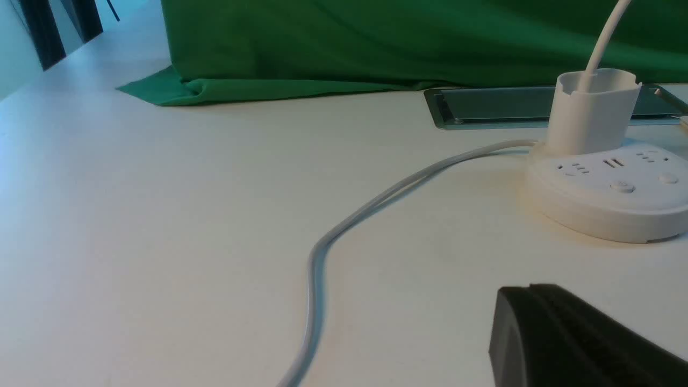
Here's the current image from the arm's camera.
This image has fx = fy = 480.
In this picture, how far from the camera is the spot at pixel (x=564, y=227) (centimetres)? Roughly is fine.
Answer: About 38cm.
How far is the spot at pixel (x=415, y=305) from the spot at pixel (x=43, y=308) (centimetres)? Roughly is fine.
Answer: About 25cm.
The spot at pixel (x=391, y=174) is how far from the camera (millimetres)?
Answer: About 458mm.
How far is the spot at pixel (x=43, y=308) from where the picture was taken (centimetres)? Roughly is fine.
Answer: About 33cm.
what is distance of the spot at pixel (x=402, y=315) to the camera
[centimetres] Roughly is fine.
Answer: About 31cm.
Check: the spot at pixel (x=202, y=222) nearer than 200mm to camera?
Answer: No.
